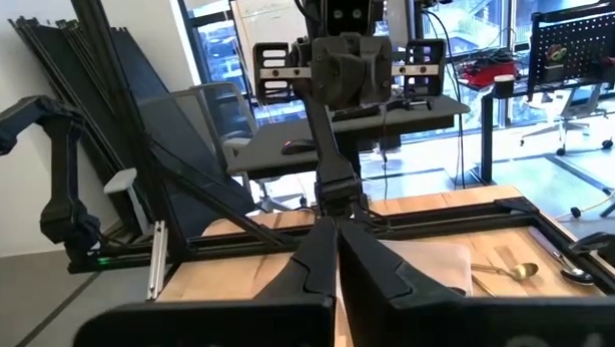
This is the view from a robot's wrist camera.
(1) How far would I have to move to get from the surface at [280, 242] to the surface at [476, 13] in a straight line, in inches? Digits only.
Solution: 132.8
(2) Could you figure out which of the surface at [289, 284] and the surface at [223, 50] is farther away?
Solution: surface at [223, 50]
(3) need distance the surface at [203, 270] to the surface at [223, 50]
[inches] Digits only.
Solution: 122.7
